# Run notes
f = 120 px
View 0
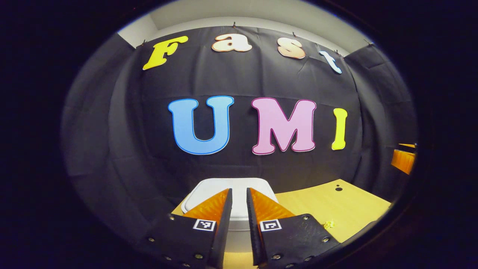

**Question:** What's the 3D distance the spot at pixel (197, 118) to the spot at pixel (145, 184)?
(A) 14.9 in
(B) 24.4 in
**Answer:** B

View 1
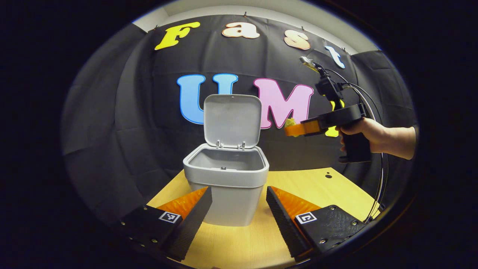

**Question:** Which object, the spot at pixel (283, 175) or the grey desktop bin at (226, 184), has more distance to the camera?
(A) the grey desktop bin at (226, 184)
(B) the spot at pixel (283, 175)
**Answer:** B

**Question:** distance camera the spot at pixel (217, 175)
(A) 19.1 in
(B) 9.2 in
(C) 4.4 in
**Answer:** B

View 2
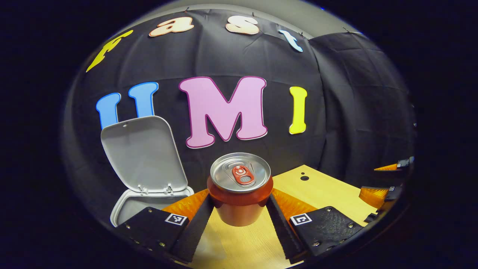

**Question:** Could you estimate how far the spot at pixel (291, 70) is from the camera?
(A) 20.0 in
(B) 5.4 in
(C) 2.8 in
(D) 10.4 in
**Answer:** A

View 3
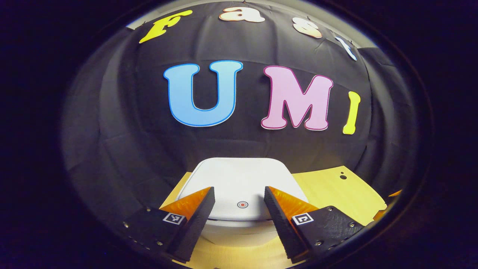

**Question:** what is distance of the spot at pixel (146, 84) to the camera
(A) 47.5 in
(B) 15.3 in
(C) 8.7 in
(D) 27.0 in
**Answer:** B

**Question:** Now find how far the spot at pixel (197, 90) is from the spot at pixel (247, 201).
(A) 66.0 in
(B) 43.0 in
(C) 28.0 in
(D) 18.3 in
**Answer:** D

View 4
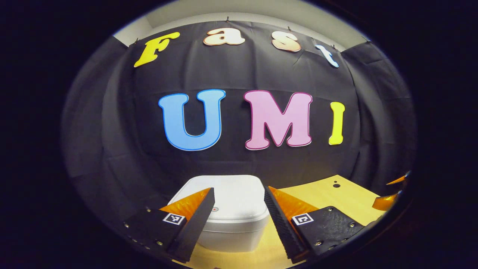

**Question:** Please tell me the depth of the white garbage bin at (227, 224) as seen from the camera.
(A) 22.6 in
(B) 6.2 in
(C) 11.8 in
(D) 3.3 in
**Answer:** B

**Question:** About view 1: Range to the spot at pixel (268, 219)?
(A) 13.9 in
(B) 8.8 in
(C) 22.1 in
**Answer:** A

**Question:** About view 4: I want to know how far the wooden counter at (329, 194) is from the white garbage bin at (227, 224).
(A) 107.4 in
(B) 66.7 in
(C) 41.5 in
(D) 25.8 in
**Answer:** D

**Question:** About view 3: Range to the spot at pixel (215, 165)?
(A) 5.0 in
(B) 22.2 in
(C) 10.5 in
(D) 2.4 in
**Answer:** C

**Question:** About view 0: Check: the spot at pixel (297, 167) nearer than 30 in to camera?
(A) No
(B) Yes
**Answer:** B

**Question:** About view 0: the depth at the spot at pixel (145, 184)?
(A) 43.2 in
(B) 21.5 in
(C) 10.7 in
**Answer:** B

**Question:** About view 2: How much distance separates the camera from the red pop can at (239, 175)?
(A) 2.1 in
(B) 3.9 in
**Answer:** B

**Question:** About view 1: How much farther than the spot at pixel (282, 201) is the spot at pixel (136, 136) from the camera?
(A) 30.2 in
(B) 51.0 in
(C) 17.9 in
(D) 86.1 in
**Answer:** C

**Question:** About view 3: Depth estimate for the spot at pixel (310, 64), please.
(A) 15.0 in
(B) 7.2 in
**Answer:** A

